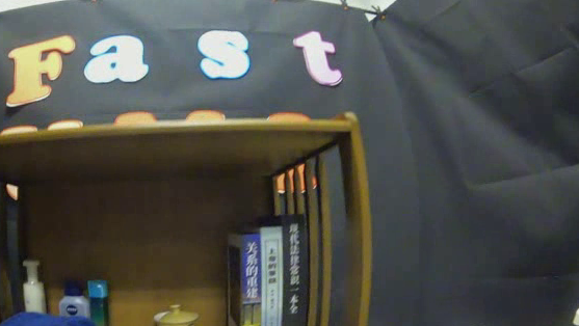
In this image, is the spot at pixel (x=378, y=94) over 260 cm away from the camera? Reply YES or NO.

NO.

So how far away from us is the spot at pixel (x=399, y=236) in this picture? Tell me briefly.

It's 128.7 cm away.

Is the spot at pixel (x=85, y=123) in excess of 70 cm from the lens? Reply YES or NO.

YES.

